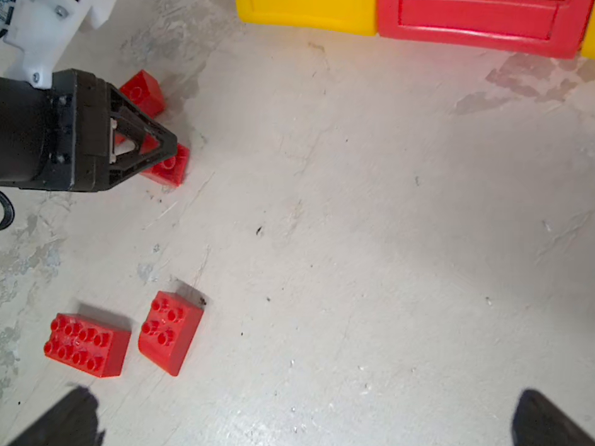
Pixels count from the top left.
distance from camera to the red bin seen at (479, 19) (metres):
0.245
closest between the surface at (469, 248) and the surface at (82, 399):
surface at (82, 399)
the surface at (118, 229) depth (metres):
0.375
